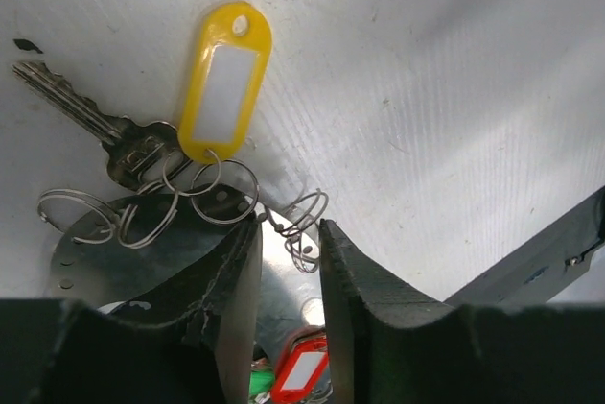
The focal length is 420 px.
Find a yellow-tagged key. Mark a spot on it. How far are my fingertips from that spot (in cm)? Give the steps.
Where the fingertips would meet: pixel (289, 229), depth ≈ 14.9 cm
Yellow-tagged key: pixel (232, 54), depth ≈ 11.5 cm
Forward = object depth - fingertip depth = 11.5 - 14.9 = -3.4 cm
Right of the fingertips ≈ -1.5 cm
Down from the fingertips ≈ -5.2 cm
Distance = √(forward² + right² + down²) = √((-3.4)² + (-1.5)² + (-5.2)²) = 6.4 cm
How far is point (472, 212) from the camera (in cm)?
22.7
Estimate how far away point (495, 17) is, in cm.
16.1
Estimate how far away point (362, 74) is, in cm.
14.7
